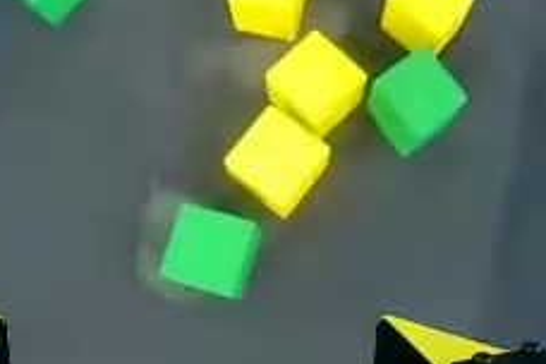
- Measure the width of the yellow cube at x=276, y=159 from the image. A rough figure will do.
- about 3 centimetres
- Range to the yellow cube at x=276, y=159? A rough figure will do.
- about 19 centimetres
